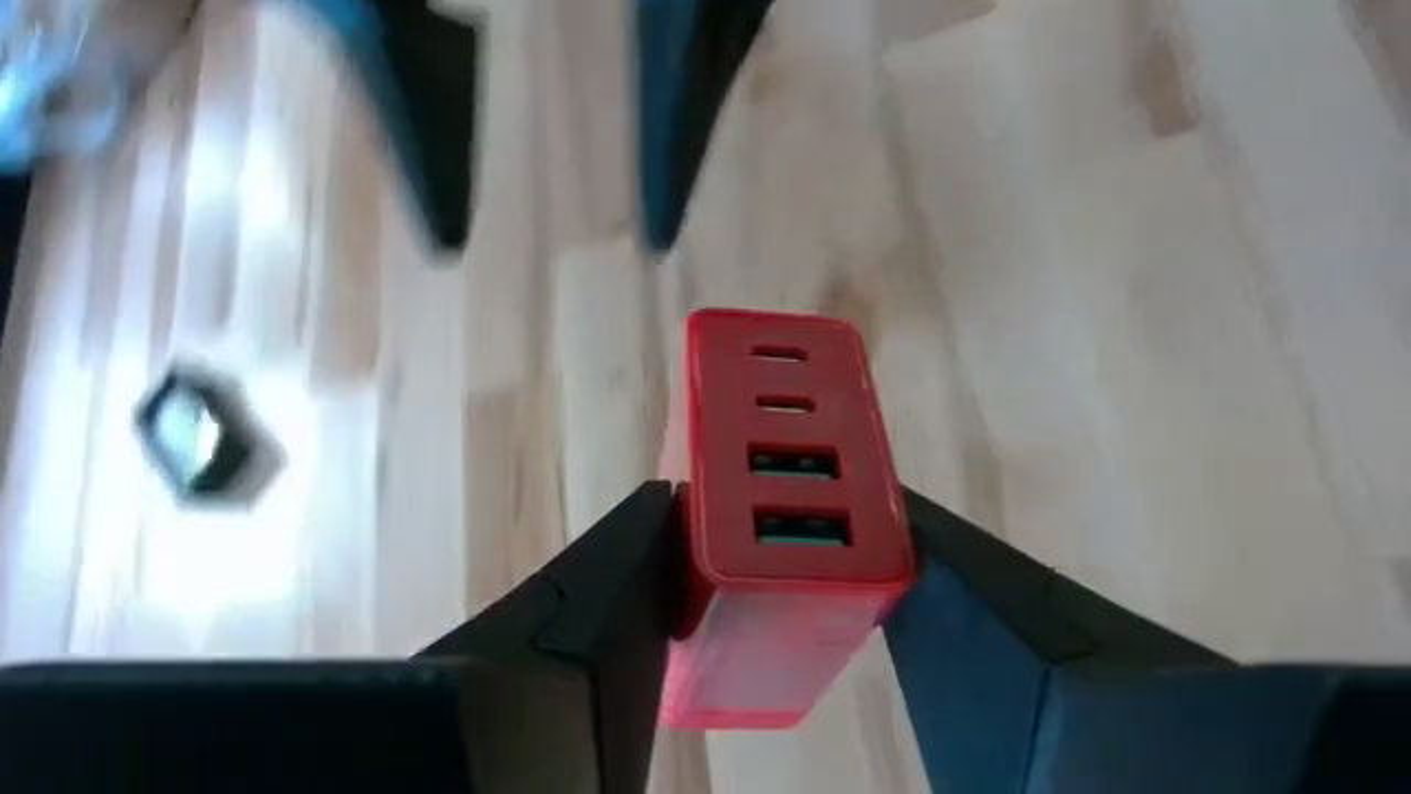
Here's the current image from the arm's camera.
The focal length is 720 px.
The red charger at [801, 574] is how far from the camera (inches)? Roughly 3.3 inches from the viewpoint.
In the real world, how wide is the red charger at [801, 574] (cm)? It's about 2.7 centimeters across.
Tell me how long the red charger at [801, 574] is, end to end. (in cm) around 6.7 centimeters
